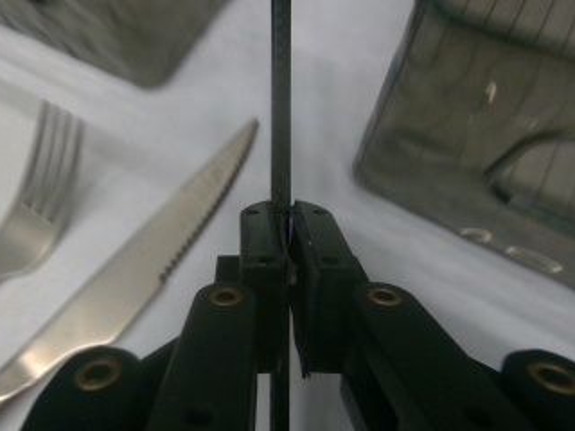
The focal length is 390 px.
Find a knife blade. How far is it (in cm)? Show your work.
Location: (124, 284)
Edge pixels: (97, 272), (137, 312)
Size in pixels = sqrt((137 - 97)**2 + (312 - 272)**2) = 57 px
Real size ~ 2.0 cm
Depth = focal length * real size / size in pixels = 390 * 2.0 / 57 = 13.7 cm
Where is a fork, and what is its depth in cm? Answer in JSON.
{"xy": [29, 232], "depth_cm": 14.3}
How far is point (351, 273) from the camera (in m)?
0.074
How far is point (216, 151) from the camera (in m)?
0.153
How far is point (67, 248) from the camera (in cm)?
14.2
